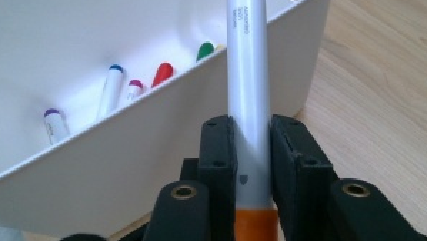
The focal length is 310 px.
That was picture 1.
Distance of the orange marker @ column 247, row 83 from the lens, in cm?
Looks like 10.4 centimetres.
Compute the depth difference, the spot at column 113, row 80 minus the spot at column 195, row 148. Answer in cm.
The spot at column 113, row 80 is farther by 11.0 centimetres.
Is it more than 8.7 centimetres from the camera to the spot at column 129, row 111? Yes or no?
yes
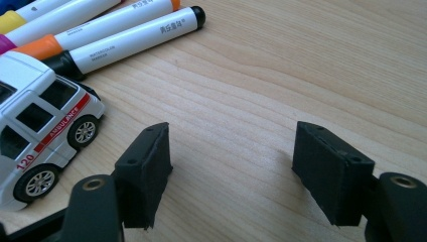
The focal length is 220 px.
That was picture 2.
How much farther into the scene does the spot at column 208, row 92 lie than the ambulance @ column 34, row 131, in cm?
About 4.3 centimetres further away.
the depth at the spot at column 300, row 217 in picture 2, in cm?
Depth: 9.5 centimetres.
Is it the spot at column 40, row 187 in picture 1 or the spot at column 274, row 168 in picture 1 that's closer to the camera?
The spot at column 274, row 168 in picture 1 is in front.
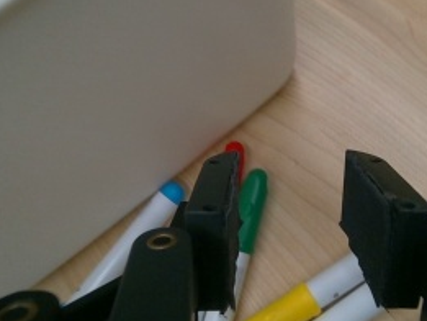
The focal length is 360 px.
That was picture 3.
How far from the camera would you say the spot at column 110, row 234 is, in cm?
Depth: 22.8 centimetres.
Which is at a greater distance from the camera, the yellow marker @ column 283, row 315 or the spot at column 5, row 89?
The yellow marker @ column 283, row 315.
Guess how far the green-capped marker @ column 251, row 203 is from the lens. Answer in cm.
I'd estimate 19.5 centimetres.
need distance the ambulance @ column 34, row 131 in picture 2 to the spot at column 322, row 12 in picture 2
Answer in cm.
Estimated: 20.1 centimetres.
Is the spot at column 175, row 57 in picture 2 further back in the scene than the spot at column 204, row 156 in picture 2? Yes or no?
yes
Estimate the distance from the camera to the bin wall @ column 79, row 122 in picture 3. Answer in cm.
About 13.7 centimetres.
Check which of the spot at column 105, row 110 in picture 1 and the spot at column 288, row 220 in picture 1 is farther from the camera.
The spot at column 105, row 110 in picture 1, I'd say.
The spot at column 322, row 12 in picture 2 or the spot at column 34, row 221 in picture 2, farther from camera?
The spot at column 322, row 12 in picture 2 is the more distant one.
